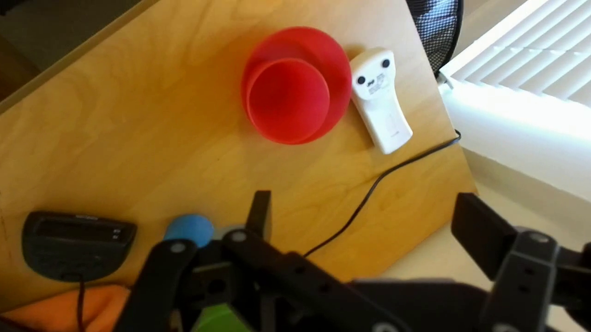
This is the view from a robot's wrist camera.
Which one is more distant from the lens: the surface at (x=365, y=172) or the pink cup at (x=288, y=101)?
The surface at (x=365, y=172).

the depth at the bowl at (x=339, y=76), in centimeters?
About 35.1 cm.

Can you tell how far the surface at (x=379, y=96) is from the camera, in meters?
About 0.387 m.

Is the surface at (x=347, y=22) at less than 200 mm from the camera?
No.

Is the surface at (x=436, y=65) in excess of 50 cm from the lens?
Yes.

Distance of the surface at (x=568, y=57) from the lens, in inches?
About 22.6 in.

